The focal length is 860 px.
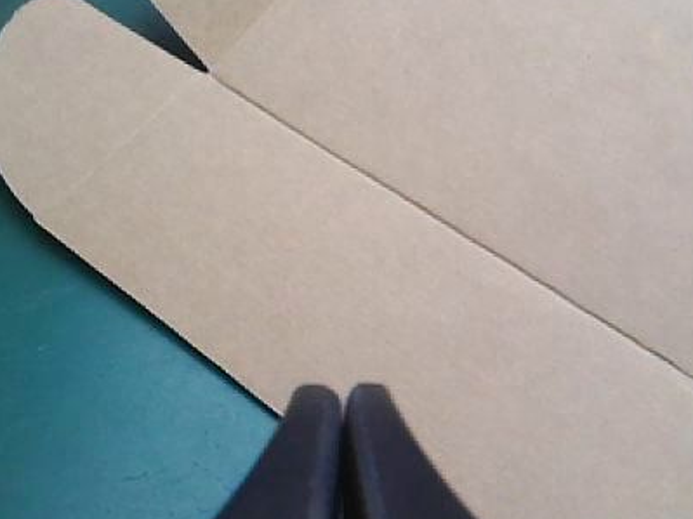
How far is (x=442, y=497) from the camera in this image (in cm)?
9.0

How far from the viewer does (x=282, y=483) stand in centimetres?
9.1

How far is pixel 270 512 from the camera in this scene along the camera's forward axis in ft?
0.281

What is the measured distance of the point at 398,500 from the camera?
88 millimetres

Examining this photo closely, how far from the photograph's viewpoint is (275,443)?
0.330 ft

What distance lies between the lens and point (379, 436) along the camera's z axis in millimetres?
103

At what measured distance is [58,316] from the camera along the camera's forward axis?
32.5cm
